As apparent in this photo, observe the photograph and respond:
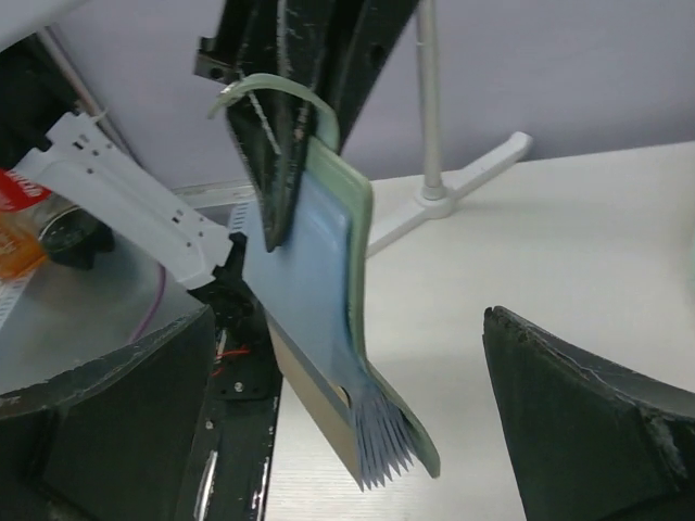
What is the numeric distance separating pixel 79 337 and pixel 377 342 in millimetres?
435

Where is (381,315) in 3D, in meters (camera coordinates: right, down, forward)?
(0.044, 0.070, 0.600)

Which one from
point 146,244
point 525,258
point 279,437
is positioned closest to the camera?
point 146,244

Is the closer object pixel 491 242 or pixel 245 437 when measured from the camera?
pixel 245 437

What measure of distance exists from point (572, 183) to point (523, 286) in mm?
201

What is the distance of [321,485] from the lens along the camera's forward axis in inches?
18.91

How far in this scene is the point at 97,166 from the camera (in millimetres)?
417

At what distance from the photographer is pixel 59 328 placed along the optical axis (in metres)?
0.70

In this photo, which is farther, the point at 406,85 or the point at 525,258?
the point at 406,85

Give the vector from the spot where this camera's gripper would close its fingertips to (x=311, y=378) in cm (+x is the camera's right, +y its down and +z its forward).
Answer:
(-1.6, 3.3, 5.0)

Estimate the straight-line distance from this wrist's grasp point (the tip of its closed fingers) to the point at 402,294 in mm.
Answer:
470

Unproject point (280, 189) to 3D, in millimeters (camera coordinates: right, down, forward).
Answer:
(-25, -27, 177)

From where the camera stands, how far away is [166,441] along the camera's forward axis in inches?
4.35

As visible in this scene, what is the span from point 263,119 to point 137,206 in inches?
11.59

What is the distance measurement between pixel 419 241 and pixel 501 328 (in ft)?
1.77

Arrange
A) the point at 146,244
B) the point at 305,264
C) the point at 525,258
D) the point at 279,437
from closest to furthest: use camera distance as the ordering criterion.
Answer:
the point at 305,264 < the point at 146,244 < the point at 279,437 < the point at 525,258

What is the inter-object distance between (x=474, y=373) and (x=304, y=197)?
417 mm

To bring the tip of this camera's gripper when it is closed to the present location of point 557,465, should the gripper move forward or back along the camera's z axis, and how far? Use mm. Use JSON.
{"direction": "back", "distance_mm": 54}

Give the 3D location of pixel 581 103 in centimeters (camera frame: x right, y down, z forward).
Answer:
(34.8, -23.3, 69.0)

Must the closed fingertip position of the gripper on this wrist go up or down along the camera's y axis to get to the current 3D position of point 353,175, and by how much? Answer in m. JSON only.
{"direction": "up", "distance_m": 0.042}

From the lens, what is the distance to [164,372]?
0.358 ft

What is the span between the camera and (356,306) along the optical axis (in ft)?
0.48

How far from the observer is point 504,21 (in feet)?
1.99

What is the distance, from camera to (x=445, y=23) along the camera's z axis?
613mm

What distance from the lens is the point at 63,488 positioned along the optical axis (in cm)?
7.2

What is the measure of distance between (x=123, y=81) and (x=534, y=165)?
63.6 cm
